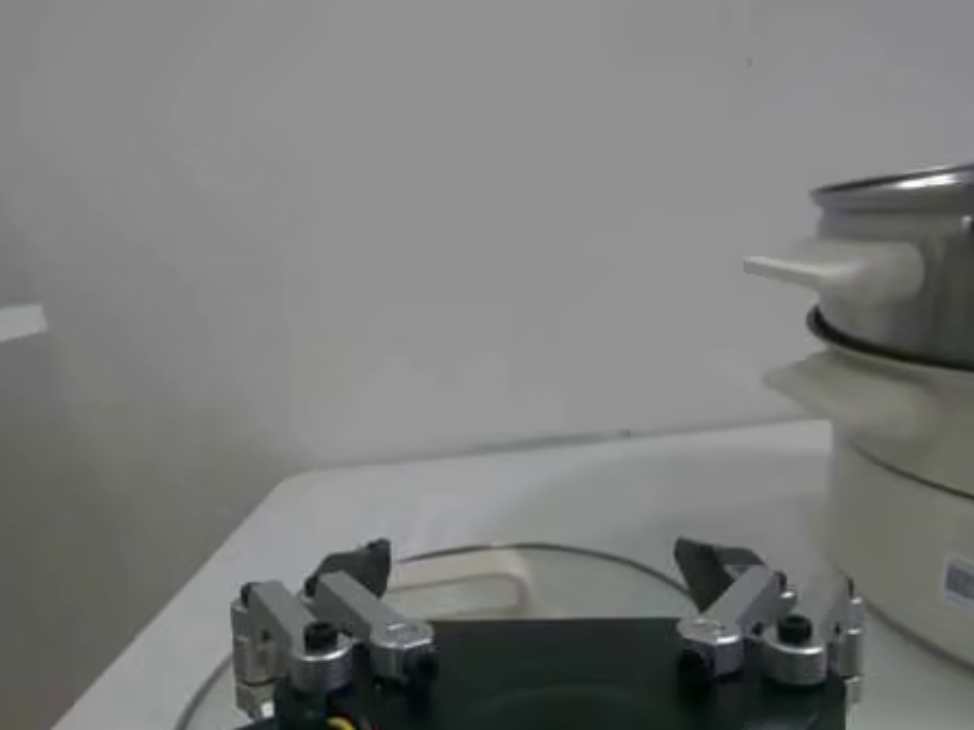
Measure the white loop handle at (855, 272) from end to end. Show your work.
Real size ≈ 8.5 cm
Endpoints: (744, 267), (922, 275)
Size in pixels = √((922 − 744)² + (275 − 267)²) = 178 px
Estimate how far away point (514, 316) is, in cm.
68.0
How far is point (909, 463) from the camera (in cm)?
32.6
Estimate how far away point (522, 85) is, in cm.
62.7
